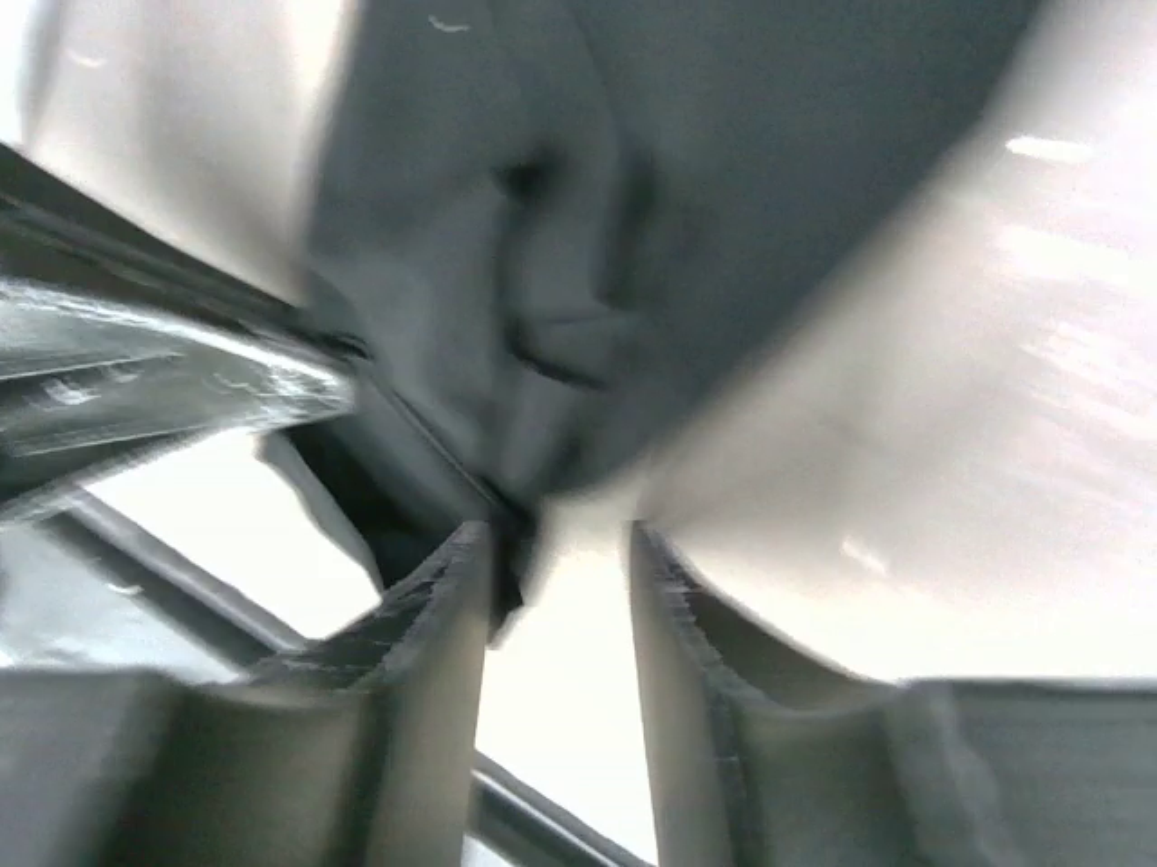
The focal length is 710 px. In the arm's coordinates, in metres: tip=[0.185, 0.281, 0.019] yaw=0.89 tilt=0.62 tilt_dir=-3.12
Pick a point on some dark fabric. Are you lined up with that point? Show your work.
Dark fabric: pixel (581, 199)
Where the gripper would land if lowered vertically: (579, 514)
Gap right in the picture ≈ 0.004 m
Gap up in the picture ≈ 0.068 m
Picture right, in the arm's axes = (cos(yaw), sin(yaw)) = (cos(0.89), sin(0.89)) = (0.629, 0.777)
Picture up, in the arm's axes = (-sin(yaw), cos(yaw)) = (-0.777, 0.629)
Move = gap right × picture right + gap up × picture up = 0.004 × (0.629, 0.777) + 0.068 × (-0.777, 0.629) = (-0.050, 0.046) m
Goal = tip + move = (0.185, 0.281) + (-0.050, 0.046) = (0.135, 0.327) m
Distance to move = √((-0.050)² + 0.046²) = 0.068 m
Lined up (within 0.02 m)? 0.068 ≥ 0.02, so no
